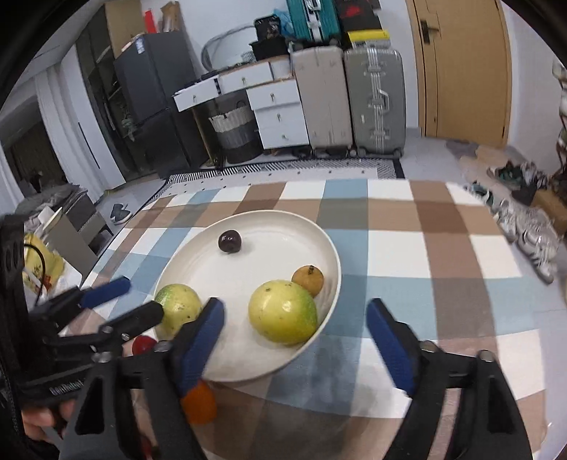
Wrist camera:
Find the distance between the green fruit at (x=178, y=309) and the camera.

16.1 cm

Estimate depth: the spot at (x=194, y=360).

6.9 cm

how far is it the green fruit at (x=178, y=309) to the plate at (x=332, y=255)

14.2 cm

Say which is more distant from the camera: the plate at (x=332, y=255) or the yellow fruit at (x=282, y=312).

the plate

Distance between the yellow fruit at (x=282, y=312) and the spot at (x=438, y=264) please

16.3 cm

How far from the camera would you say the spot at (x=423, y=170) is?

112.8 cm

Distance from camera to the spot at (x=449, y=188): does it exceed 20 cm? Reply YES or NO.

YES

